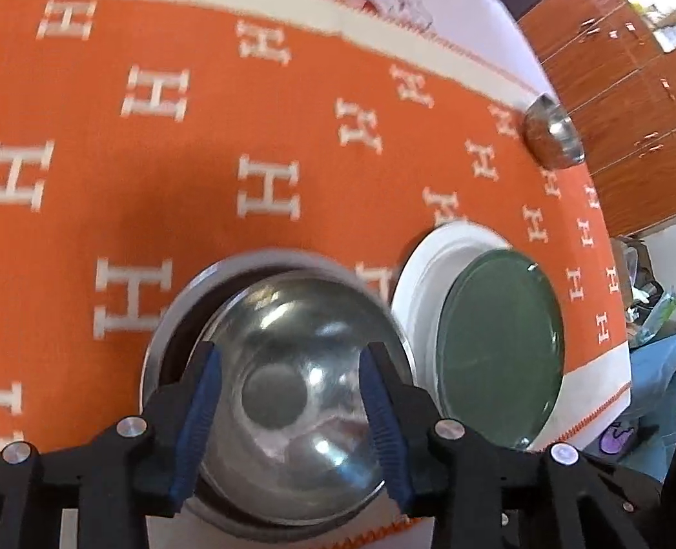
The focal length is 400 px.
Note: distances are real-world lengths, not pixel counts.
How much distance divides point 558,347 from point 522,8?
302.2 cm

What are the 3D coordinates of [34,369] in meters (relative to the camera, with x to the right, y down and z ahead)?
(-0.160, 0.054, 0.163)

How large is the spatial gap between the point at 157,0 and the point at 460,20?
0.492 m

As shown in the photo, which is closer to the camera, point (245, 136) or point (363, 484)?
point (363, 484)

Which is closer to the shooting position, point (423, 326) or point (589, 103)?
point (423, 326)

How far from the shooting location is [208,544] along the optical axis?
0.188 metres

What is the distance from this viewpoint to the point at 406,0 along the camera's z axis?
470 millimetres

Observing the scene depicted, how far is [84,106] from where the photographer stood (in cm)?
21.0

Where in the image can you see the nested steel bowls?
(288, 396)

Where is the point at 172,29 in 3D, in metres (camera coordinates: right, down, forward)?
(-0.131, -0.202, 0.260)

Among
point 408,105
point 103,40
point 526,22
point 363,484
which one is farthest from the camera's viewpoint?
point 526,22

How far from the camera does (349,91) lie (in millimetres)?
340

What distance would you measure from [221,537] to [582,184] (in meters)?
0.714

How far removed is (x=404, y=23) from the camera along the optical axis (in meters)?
0.439

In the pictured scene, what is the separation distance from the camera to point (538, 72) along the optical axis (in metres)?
0.665

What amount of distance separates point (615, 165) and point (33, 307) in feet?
6.989

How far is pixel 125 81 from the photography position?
229 mm

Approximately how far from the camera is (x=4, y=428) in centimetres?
14.5
